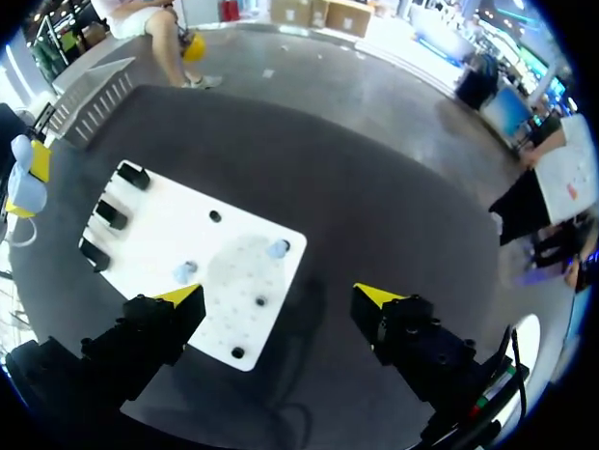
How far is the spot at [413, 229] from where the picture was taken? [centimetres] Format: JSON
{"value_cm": 23.2}

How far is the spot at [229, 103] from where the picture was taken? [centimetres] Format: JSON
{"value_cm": 26.8}

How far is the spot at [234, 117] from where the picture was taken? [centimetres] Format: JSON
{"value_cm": 26.0}

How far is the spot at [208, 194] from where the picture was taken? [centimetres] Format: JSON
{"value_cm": 22.1}

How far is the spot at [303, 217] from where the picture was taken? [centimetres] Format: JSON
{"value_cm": 22.4}

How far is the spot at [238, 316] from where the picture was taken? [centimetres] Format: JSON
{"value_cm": 18.0}

